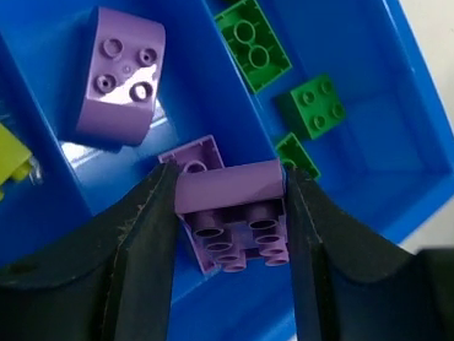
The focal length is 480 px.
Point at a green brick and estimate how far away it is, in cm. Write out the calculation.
Pixel: (312, 109)
Opposite edges: (286, 122), (337, 96)
Apparent span = sqrt((337 - 286)^2 + (122 - 96)^2) = 57 px
Real span: about 3.5 cm
Depth = focal length * real span / apparent span = 480 * 3.5 / 57 = 29.5 cm
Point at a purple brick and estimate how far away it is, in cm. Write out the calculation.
Pixel: (120, 91)
Opposite edges: (112, 139), (133, 15)
Apparent span = sqrt((133 - 112)^2 + (139 - 15)^2) = 126 px
Real span: about 5.8 cm
Depth = focal length * real span / apparent span = 480 * 5.8 / 126 = 22.1 cm
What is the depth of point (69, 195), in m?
0.211
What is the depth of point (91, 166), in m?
0.235
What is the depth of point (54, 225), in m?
0.223
